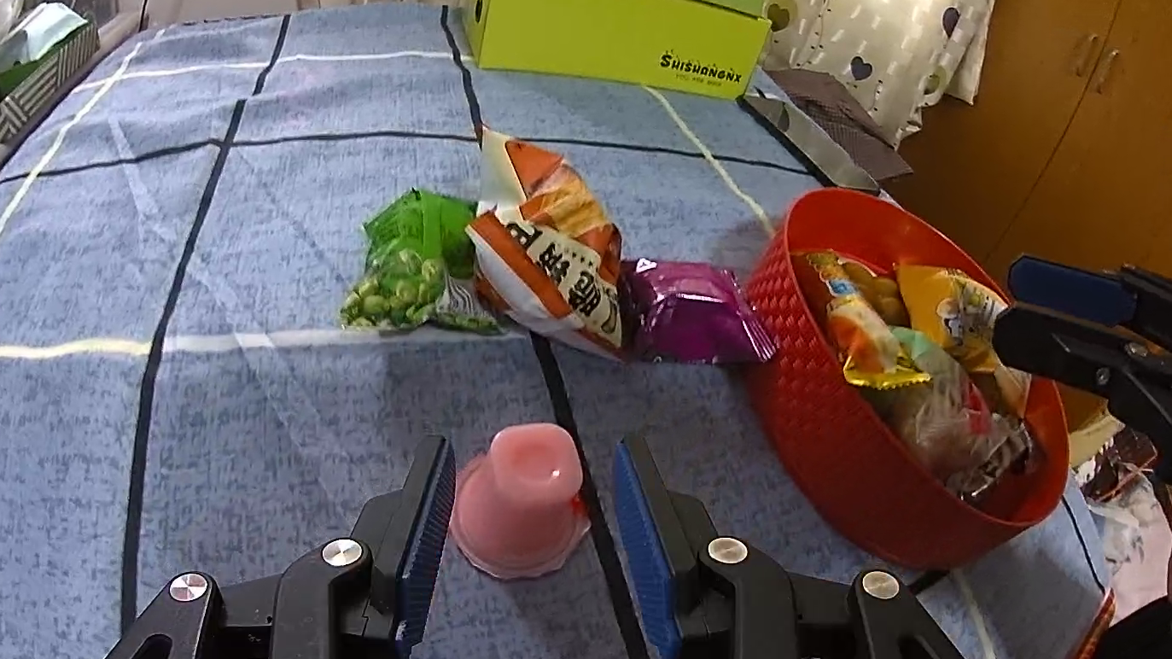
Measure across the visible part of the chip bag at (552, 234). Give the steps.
Real span ≈ 7.0 cm
Edges: (537, 331), (565, 161)
Span in the image = √((565 − 537)² + (331 − 161)²) = 172 px
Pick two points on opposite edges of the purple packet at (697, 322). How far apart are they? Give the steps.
Real span ≈ 4.3 cm
Edges: (696, 363), (700, 263)
Span in the image = √((700 − 696)² + (363 − 263)²) = 100 px
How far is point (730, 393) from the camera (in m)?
0.216
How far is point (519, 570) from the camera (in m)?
0.150
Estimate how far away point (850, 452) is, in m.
0.161
